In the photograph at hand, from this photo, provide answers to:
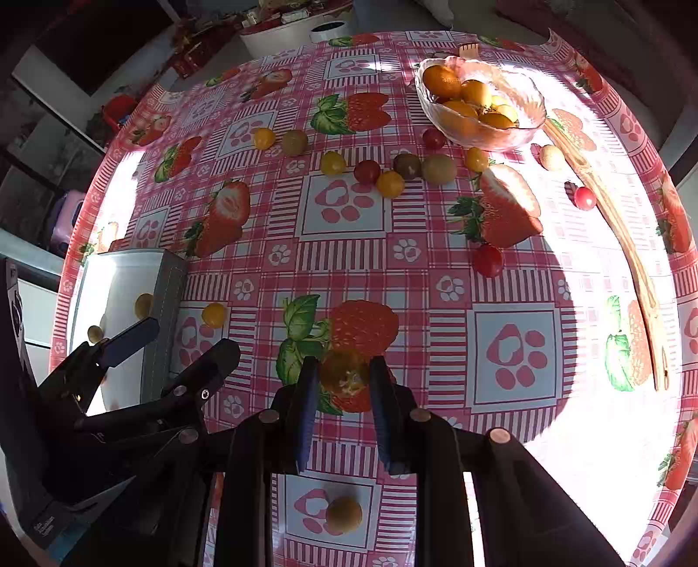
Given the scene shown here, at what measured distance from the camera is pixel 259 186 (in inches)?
9.08

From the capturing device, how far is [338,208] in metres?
0.204

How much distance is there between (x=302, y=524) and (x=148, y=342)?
0.183 metres

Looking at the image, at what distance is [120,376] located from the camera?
215 mm

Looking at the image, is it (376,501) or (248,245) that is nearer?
(376,501)

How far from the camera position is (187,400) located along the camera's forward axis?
9.2 cm

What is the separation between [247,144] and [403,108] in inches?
6.80

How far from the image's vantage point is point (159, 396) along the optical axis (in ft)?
0.609

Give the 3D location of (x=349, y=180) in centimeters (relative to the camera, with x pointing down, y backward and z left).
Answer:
(-9.8, -20.9, -0.6)

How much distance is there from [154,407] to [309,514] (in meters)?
0.142

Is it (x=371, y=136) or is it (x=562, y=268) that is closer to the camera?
(x=562, y=268)

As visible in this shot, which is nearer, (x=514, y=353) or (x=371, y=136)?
(x=514, y=353)

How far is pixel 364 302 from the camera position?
0.181 metres

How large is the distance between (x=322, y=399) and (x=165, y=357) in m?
0.149

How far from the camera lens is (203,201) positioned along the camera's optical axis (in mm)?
247

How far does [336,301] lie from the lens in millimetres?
185

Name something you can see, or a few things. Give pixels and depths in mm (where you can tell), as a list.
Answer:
- single red tomato (489, 260): 153 mm
- orange tomato (345, 375): 108 mm
- long wooden utensil (620, 227)

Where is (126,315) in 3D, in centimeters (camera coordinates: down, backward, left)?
(1.9, -23.3, 24.6)
